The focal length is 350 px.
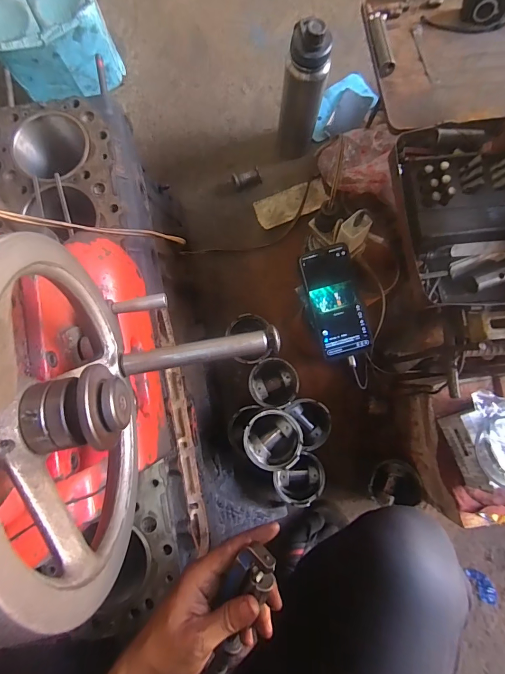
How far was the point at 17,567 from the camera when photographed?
0.324 ft

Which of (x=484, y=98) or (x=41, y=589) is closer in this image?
(x=41, y=589)

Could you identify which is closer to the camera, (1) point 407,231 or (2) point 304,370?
(1) point 407,231

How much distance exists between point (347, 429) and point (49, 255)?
2.232ft

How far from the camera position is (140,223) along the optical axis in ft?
1.594

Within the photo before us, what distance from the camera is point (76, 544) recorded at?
0.471 ft

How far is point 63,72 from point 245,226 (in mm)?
485

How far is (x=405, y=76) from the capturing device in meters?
0.435

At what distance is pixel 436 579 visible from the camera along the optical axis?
329 millimetres

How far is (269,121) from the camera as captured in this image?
0.808 meters

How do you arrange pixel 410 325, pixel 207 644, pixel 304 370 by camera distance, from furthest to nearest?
pixel 304 370, pixel 410 325, pixel 207 644

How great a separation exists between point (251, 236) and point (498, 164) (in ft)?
1.575

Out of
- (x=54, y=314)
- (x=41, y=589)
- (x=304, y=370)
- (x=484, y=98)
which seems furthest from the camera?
(x=304, y=370)

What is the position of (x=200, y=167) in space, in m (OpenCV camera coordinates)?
(-0.119, -0.389, 0.802)

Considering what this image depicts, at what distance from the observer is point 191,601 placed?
29.9 cm

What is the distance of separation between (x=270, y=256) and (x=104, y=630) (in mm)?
680

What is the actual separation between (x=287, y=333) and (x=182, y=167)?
45.0 centimetres

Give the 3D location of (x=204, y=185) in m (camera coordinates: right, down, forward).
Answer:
(-0.107, -0.340, 0.787)

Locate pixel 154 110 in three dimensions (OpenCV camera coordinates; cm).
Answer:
(-22.9, -52.9, 81.8)

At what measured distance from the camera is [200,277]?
73.1cm

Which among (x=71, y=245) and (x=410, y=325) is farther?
(x=410, y=325)

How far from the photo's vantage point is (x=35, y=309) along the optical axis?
223 millimetres

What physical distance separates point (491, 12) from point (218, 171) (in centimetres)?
52.7
